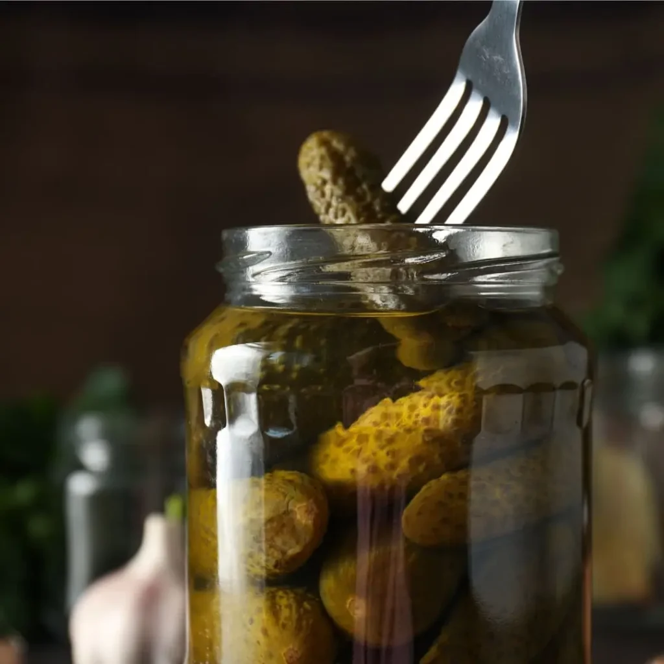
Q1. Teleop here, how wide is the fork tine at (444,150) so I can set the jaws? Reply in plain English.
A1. Probably around 0.3 centimetres.

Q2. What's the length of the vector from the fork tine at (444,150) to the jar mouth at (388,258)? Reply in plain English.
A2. I'd say 4.1 centimetres.

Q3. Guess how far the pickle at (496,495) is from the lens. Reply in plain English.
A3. I'd say 33.7 centimetres.

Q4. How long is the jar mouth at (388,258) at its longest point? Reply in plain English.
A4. I'd guess 7.6 centimetres.

